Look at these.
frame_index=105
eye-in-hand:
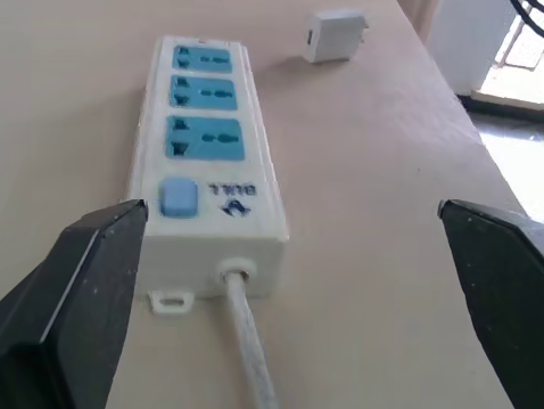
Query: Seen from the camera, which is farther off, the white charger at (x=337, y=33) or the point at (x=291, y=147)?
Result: the white charger at (x=337, y=33)
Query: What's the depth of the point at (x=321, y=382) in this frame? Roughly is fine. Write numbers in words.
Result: one hundred fifty-one millimetres
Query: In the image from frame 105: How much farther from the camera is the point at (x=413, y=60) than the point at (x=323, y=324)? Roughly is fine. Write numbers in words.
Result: two hundred seven millimetres
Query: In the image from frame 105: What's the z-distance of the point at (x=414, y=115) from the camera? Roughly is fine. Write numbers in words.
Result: three hundred two millimetres
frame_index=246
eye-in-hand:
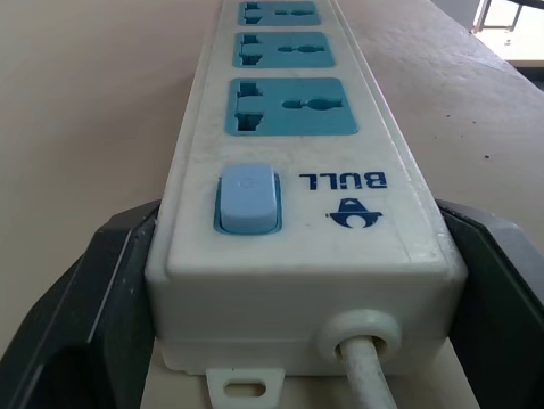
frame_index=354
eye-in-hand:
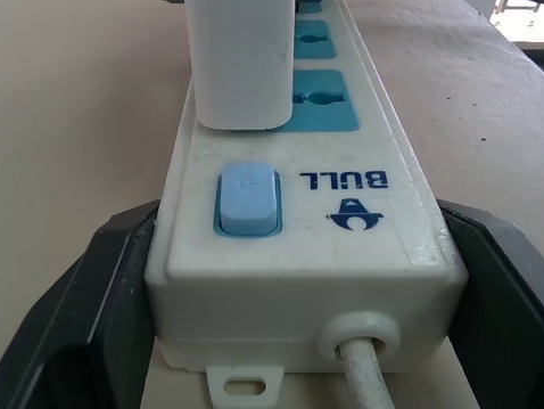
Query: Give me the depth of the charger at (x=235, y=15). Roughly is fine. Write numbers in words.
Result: eighty-five millimetres
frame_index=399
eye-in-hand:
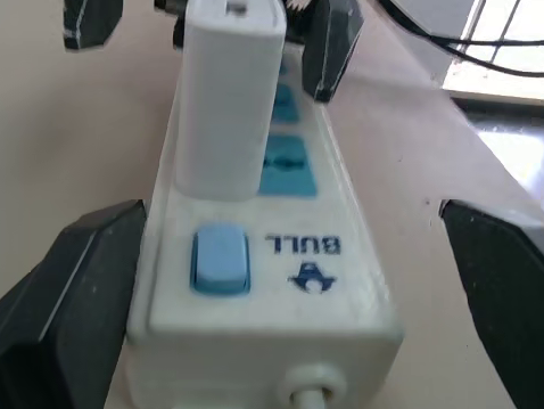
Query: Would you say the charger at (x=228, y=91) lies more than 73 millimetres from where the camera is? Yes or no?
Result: yes
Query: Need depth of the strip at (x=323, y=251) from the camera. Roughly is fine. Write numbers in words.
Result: one hundred seven millimetres
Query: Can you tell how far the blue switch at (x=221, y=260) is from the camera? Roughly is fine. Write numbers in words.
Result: ninety-four millimetres
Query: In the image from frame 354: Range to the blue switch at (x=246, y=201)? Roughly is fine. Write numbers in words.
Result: eighty-four millimetres
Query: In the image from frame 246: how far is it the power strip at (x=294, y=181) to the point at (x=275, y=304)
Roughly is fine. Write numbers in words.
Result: twenty-six millimetres
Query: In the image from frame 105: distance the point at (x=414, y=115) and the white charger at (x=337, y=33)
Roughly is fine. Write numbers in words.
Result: eighty-six millimetres
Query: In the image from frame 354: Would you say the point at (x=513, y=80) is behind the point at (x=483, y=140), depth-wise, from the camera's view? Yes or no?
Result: yes
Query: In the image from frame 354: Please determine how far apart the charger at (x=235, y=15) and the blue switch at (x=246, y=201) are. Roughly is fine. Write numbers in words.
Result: thirty-six millimetres
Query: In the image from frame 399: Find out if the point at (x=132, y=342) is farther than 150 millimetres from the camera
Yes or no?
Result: no
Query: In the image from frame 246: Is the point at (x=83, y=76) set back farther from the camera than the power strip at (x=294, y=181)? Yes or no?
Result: yes
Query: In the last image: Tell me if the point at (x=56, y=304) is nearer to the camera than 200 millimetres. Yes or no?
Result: yes
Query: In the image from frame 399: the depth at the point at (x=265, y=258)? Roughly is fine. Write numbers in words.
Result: one hundred two millimetres
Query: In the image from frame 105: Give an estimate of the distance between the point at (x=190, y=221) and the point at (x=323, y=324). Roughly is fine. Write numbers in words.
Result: sixty-three millimetres
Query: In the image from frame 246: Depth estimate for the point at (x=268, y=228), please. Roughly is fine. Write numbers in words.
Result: eighty-two millimetres
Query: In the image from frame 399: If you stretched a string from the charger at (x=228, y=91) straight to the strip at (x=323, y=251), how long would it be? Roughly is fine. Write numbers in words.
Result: forty-three millimetres
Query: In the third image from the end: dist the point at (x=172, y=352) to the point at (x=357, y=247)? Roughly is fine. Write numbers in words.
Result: forty millimetres
